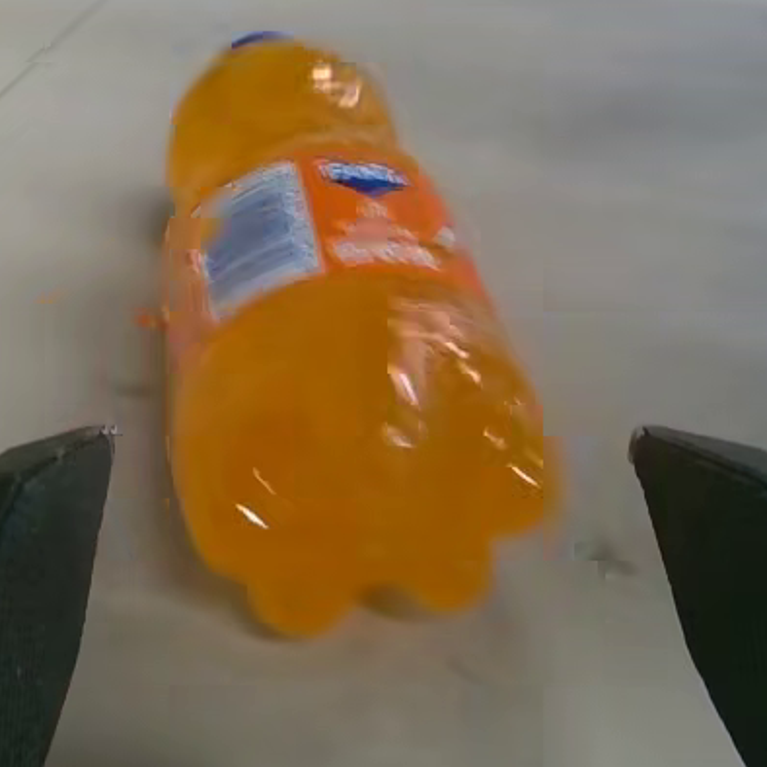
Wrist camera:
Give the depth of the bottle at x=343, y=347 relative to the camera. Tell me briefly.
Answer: Maybe 10.9 centimetres.
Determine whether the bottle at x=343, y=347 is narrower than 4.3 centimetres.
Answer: No.
